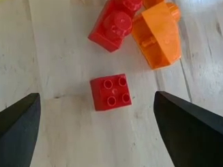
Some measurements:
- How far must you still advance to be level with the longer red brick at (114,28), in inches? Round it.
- Approx. 5 in.
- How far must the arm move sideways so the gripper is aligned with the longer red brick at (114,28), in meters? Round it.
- 0.02 m to the right or so.
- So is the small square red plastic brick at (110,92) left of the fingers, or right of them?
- The small square red plastic brick at (110,92)? right.
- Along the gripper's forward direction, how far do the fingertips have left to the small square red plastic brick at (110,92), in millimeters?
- Something like 95 mm.
